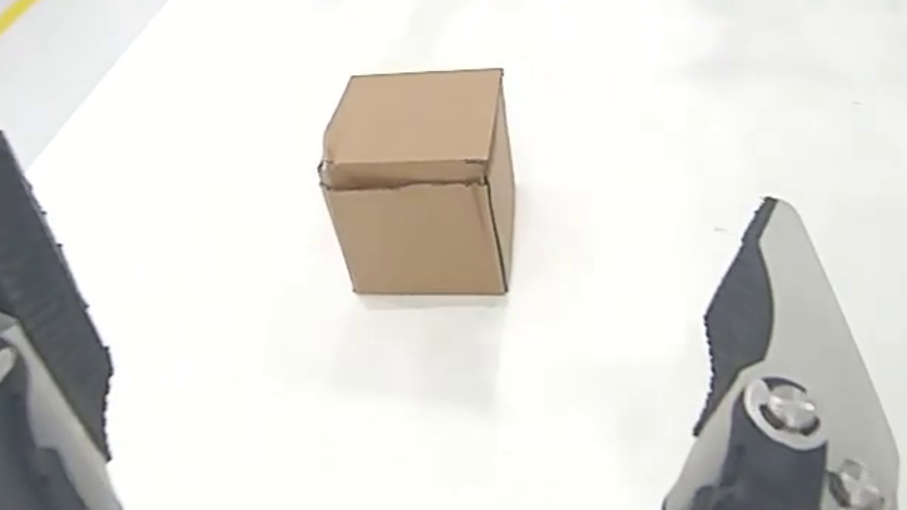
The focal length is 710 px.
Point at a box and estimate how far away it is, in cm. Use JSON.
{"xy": [420, 169], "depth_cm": 30.7}
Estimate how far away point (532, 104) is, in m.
0.458
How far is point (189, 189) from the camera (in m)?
0.468
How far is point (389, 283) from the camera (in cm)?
36.0
